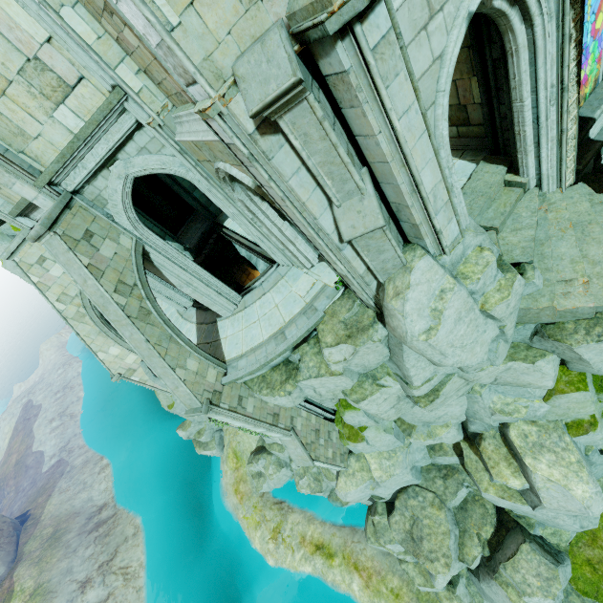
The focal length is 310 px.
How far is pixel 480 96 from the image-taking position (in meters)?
7.73

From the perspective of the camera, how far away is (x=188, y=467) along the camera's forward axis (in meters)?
34.6

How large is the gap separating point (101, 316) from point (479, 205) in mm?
14642

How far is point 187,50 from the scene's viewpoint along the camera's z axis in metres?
3.85

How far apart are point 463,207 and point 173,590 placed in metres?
36.2

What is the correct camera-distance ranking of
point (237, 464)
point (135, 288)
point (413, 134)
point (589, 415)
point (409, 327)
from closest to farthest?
point (413, 134), point (409, 327), point (135, 288), point (589, 415), point (237, 464)

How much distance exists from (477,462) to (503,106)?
1311 centimetres

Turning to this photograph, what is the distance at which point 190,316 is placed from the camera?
47.2ft

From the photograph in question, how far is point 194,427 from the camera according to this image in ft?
90.0

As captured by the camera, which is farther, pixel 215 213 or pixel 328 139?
pixel 215 213

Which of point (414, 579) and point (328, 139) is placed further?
point (414, 579)

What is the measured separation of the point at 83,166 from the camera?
7929 mm

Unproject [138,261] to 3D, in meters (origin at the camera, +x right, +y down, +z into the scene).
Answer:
(-5.00, -1.22, 9.34)

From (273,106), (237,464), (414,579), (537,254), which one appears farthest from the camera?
(237,464)

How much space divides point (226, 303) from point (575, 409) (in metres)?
12.7

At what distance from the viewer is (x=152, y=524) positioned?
30.1 metres

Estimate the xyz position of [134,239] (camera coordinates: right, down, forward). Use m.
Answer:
(-5.14, -1.91, 9.40)

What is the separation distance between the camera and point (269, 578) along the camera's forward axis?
21.7 meters

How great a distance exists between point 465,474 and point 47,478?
50.9 meters

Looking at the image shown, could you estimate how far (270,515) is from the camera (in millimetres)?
22728

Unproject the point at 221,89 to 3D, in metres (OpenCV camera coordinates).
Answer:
(-1.09, -2.87, 4.15)

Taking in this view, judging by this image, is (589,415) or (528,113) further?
(589,415)

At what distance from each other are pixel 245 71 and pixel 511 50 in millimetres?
5508
